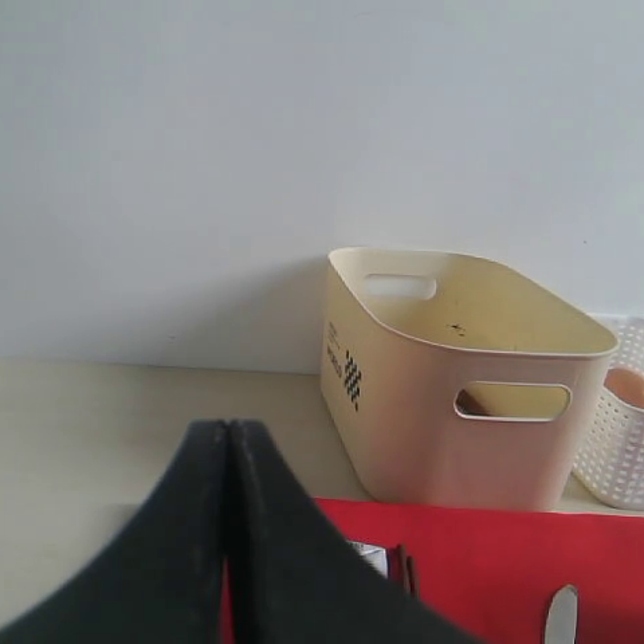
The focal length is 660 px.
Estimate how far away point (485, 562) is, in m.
0.432
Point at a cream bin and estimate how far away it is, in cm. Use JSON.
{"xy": [431, 417], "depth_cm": 44.8}
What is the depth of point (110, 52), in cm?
55.7
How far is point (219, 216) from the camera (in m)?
0.616
